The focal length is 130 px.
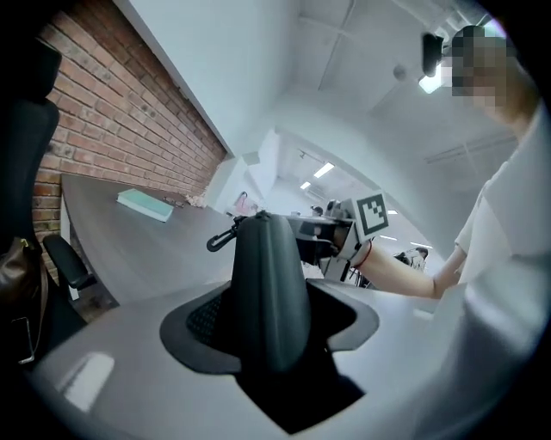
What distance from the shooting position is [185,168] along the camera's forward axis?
0.997 meters

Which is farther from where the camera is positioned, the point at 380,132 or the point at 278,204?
the point at 278,204

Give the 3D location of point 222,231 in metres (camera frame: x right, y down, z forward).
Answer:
(-0.334, 0.094, 0.829)

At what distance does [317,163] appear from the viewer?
12.999 feet

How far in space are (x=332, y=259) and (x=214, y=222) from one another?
0.905m

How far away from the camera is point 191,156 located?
99.5cm

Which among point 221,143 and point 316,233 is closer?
point 316,233

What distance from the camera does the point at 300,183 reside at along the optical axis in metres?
6.038

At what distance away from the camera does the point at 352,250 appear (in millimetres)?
175

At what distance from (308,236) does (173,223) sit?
2.047 feet

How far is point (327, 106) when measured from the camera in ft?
5.218

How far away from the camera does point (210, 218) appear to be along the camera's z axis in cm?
93.8

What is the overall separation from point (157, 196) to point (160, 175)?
22.4 cm

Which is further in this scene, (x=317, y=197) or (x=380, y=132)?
(x=317, y=197)

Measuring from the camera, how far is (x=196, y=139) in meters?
0.937

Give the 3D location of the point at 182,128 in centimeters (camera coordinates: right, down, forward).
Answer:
(-66.4, -66.2, 73.4)

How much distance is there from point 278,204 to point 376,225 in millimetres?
5972

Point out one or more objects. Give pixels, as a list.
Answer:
- black clip [219, 241]
- case [267, 292]
